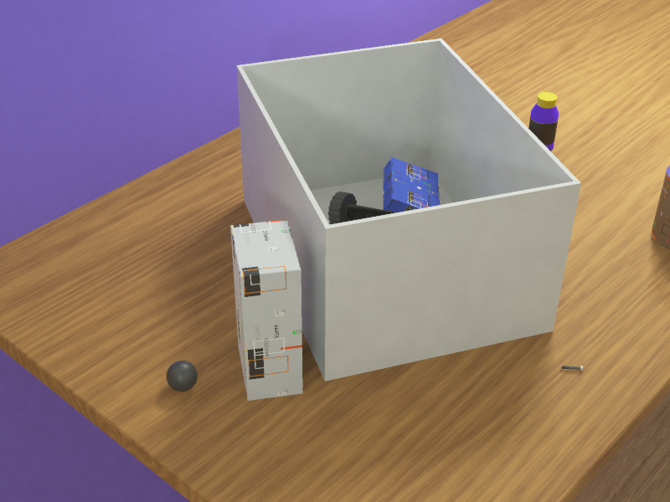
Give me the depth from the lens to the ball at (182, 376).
1.12 m.
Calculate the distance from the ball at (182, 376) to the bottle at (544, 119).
0.75 m.
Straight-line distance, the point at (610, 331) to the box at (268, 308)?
0.46 m.
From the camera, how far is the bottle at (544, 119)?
1.55 m.
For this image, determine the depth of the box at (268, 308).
1.06 m.
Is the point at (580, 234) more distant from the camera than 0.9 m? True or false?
True.
